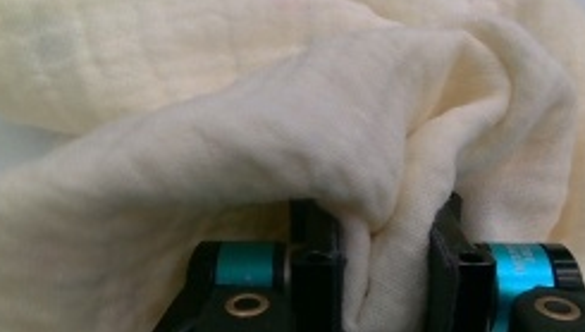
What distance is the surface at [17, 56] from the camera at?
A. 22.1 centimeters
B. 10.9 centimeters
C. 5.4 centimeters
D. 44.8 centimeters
B
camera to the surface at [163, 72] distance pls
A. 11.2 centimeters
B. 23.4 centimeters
A
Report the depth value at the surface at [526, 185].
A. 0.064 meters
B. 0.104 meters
B
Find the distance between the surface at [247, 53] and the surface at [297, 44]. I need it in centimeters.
1.1 centimeters.
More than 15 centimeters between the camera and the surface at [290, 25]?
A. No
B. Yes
A
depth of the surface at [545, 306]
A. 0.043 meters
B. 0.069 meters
B
